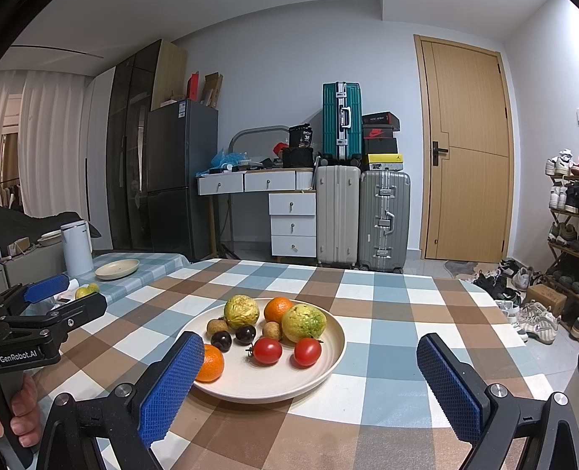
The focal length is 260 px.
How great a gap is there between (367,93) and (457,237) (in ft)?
5.028

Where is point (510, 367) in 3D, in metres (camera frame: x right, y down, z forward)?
(0.261, 0.150, 0.190)

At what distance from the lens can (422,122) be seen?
1.889 metres

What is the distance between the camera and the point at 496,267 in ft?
5.846

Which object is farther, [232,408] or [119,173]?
[119,173]

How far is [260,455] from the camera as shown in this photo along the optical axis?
14.3 cm

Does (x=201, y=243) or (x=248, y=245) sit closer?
(x=201, y=243)

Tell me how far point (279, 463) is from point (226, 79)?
2.887m

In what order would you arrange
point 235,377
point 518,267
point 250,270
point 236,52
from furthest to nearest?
point 236,52 > point 518,267 > point 250,270 > point 235,377

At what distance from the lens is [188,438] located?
153 millimetres

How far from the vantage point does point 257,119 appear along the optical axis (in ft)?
7.501

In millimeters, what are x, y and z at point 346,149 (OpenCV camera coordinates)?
(386, -608, 1724)

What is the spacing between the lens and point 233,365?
0.254 metres

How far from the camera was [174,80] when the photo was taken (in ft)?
7.421

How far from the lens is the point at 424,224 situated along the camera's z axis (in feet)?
6.772

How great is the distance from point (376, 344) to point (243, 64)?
2.777 metres

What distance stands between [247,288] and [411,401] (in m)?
0.357

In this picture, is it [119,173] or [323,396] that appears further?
[119,173]

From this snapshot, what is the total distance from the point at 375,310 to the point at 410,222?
1.975 m

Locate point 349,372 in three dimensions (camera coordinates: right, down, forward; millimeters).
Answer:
(62, 145, 240)

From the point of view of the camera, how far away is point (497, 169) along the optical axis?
174.3 cm

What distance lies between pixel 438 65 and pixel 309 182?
1713 millimetres

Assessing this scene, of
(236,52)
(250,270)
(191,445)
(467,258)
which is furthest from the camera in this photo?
(236,52)
